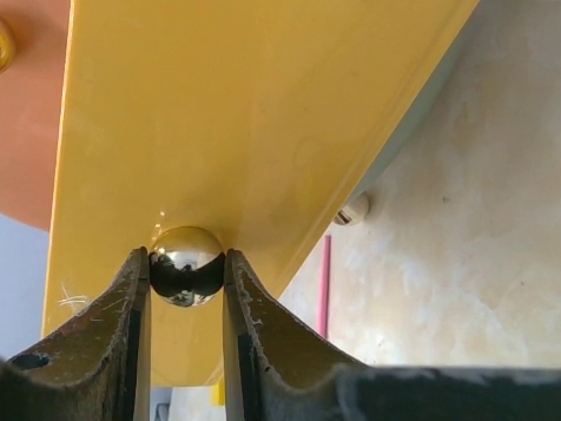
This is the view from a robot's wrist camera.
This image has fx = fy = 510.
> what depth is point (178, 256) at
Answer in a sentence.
The distance between the lens and point (178, 256) is 130 millimeters.
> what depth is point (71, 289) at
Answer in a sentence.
The distance between the lens and point (71, 289) is 150 millimeters.
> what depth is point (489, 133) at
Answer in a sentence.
The distance between the lens and point (489, 133) is 236 millimeters.
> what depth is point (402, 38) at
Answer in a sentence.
The distance between the lens and point (402, 38) is 108 millimeters.
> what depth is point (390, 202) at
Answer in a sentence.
The distance between the lens and point (390, 202) is 295 millimeters.
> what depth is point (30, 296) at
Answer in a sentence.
The distance between the lens and point (30, 296) is 673 millimeters.
